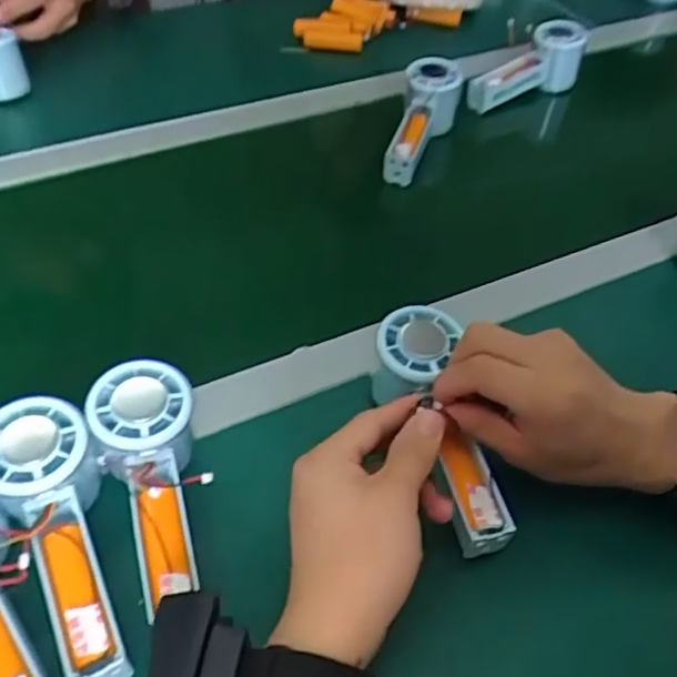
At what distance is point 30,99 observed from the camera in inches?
28.50

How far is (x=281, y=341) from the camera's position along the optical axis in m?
1.22

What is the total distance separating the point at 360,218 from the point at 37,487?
72.8 centimetres

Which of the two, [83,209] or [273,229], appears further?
[273,229]

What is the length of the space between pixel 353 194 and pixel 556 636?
685 mm

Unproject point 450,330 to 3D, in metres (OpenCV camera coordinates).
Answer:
(0.070, -0.005, 0.428)

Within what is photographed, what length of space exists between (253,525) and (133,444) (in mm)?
91

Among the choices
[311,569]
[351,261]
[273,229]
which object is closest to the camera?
[311,569]

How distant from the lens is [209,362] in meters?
1.20

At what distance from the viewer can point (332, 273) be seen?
43.97 inches

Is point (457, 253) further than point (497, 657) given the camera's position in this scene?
Yes

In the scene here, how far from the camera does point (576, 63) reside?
2.546 feet

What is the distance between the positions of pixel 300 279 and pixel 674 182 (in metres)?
0.68

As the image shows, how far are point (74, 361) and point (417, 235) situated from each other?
22.83 inches

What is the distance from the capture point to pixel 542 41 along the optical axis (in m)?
0.77

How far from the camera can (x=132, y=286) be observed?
3.298 feet

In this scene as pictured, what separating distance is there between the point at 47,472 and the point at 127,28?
70.5 centimetres

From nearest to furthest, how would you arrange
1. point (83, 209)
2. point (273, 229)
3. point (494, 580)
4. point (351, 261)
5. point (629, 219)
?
point (494, 580), point (83, 209), point (273, 229), point (351, 261), point (629, 219)

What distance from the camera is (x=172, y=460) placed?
38.1 cm

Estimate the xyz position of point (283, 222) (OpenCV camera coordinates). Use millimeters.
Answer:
(-77, -163, 952)

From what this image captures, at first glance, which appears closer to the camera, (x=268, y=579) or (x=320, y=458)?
(x=320, y=458)

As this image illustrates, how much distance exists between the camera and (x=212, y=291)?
1.06 metres

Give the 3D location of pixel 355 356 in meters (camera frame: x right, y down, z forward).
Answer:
(0.013, 0.013, 0.498)
